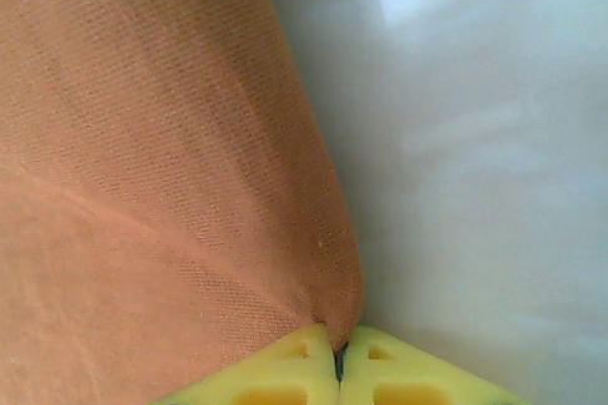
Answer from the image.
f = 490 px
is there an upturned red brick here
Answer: No.
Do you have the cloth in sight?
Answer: Yes.
